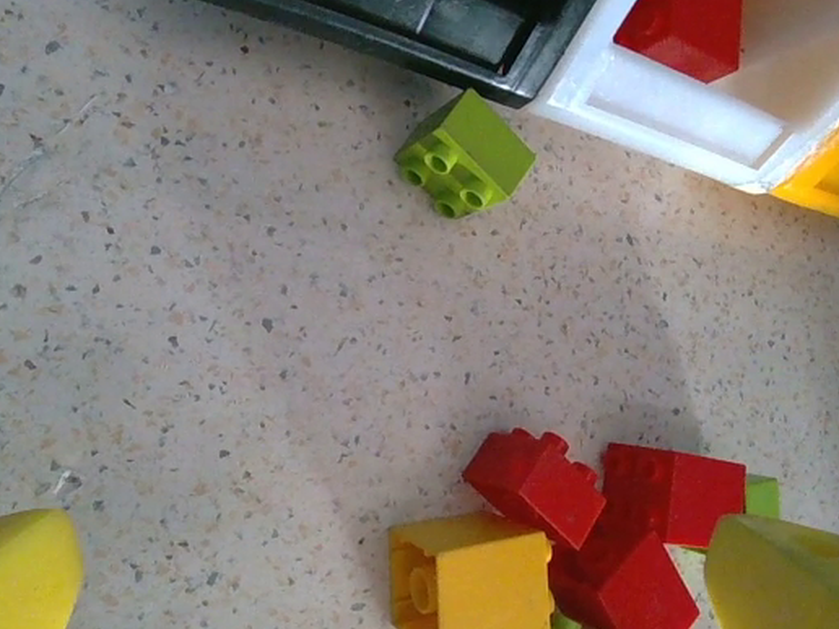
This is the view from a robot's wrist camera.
Query: Which is safer from a crop that removes the bottom part of the photo, the yellow lego seen at x=472, y=587 or the lone green lego seen at x=465, y=155?
Result: the lone green lego
Query: Once the picture is rotated 180 degrees, which would have the larger top-origin y pixel value, the lone green lego seen at x=465, y=155 or the yellow lego seen at x=472, y=587?
Result: the lone green lego
